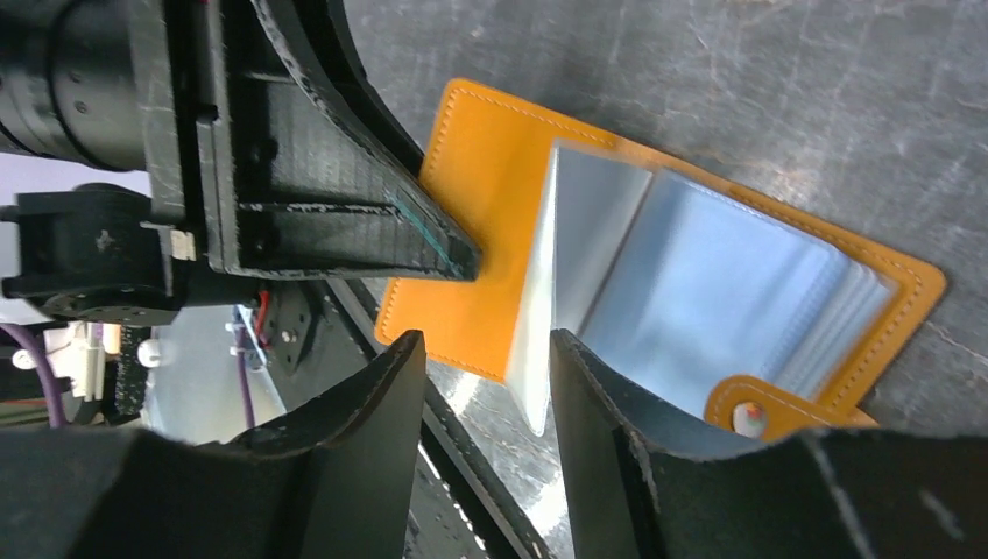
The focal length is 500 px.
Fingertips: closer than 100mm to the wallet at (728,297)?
yep
